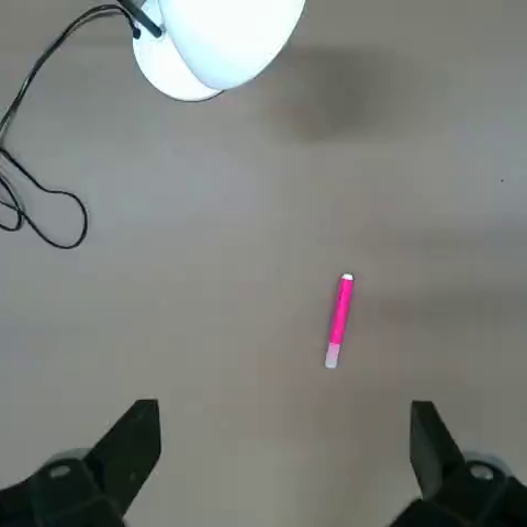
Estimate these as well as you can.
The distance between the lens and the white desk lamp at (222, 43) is 10.9 in.
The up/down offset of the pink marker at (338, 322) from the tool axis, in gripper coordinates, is 2.9 in down.
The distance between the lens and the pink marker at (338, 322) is 22.8 in.
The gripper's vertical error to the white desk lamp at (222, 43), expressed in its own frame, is 7.2 in up.
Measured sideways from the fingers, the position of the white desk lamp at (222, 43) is 2.1 in left.
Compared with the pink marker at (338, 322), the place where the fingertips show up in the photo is lower.
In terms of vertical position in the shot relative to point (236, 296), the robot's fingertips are further down.
